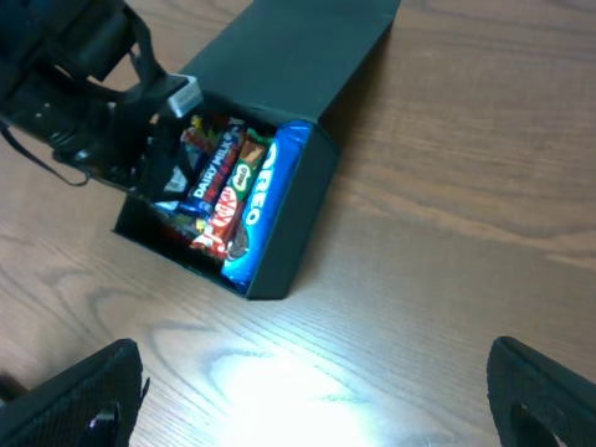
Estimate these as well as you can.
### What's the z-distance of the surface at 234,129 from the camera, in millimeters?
The surface at 234,129 sits about 446 mm away.

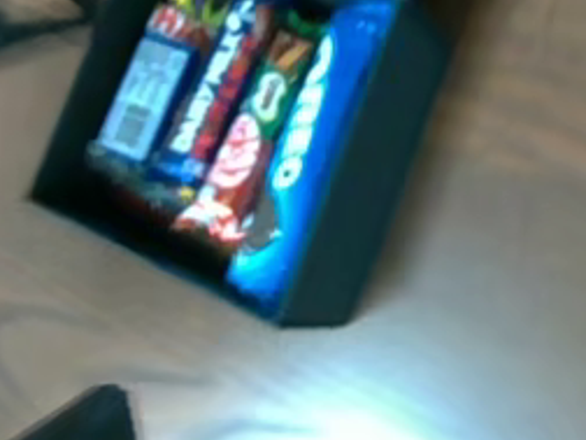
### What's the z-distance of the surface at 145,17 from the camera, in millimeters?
The surface at 145,17 sits about 502 mm away.

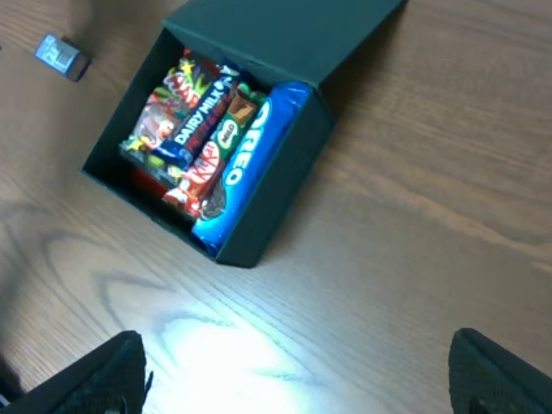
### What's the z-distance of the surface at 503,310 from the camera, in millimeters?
The surface at 503,310 sits about 357 mm away.

